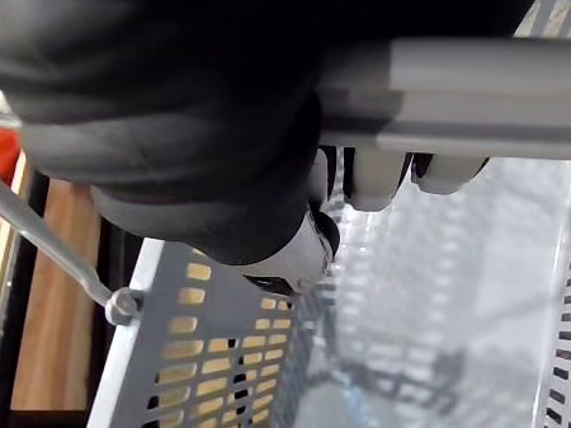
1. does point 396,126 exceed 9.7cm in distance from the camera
nope
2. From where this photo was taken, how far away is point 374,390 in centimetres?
29.0
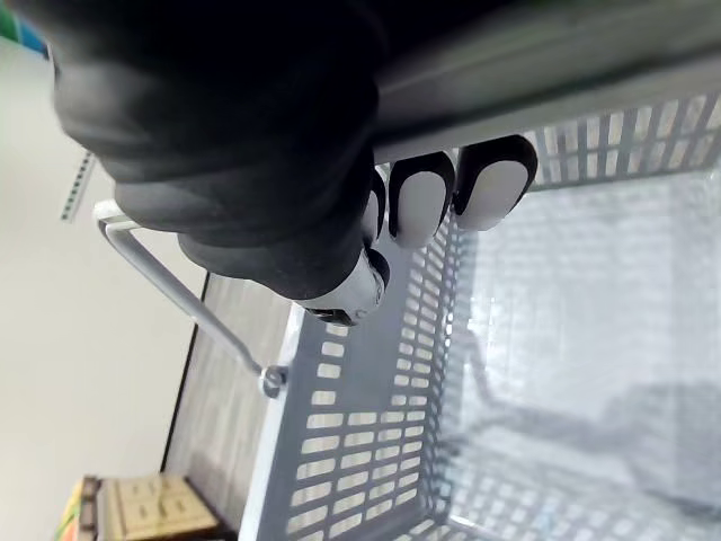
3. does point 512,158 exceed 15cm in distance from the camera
nope
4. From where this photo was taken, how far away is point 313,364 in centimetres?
19.1
